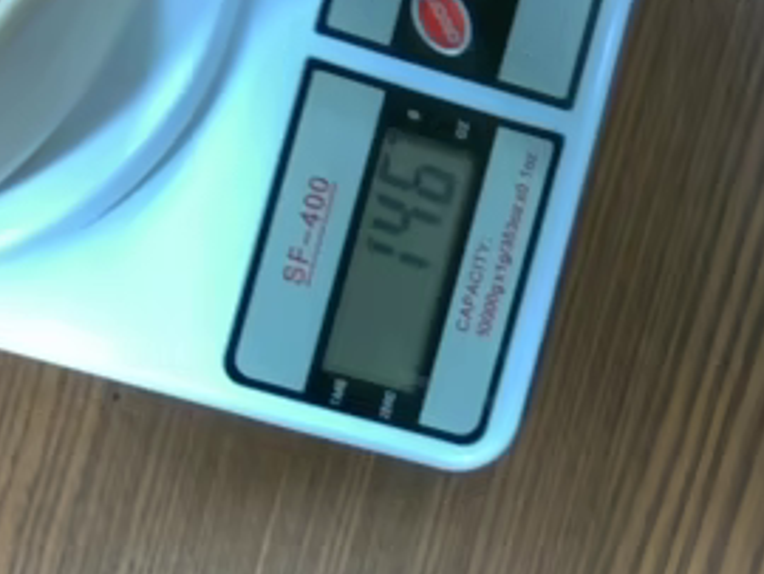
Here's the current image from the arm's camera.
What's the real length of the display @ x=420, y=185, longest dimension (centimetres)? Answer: 5.1 cm
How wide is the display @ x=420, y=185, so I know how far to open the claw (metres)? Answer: 0.020 m
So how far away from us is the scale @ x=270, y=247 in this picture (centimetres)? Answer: 18.6 cm
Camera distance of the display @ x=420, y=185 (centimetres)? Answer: 18.8 cm
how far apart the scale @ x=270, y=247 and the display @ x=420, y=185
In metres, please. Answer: 0.033 m
